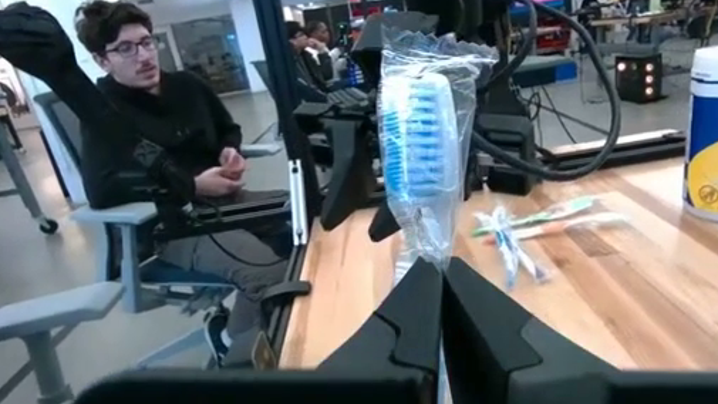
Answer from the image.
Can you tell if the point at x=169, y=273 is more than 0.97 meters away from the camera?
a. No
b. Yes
b
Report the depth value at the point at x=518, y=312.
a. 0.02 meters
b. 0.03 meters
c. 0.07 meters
c
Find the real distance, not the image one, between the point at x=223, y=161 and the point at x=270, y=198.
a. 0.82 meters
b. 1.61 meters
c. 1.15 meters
a
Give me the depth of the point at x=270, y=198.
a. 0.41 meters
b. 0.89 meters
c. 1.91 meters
b
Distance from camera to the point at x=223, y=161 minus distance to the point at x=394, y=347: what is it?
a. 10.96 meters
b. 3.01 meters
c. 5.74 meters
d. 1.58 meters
d
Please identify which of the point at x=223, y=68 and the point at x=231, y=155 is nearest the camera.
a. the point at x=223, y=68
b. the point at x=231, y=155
b
